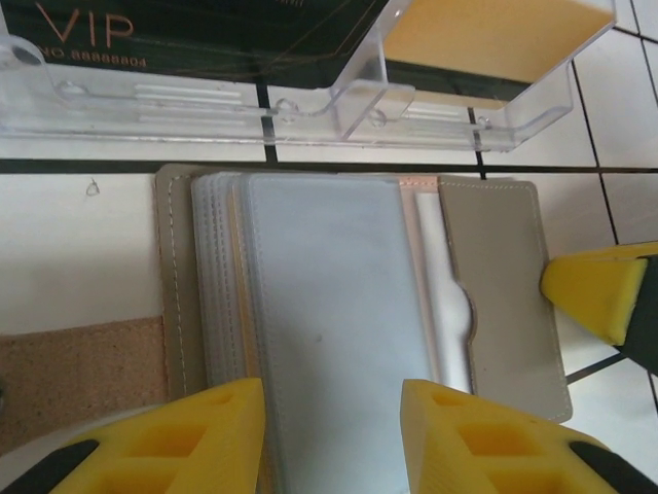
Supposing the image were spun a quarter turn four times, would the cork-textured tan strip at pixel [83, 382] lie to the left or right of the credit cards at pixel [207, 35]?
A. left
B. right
A
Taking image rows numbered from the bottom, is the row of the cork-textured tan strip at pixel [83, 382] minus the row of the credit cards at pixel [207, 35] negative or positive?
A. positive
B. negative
B
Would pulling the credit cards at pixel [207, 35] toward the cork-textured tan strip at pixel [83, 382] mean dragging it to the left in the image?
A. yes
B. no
A
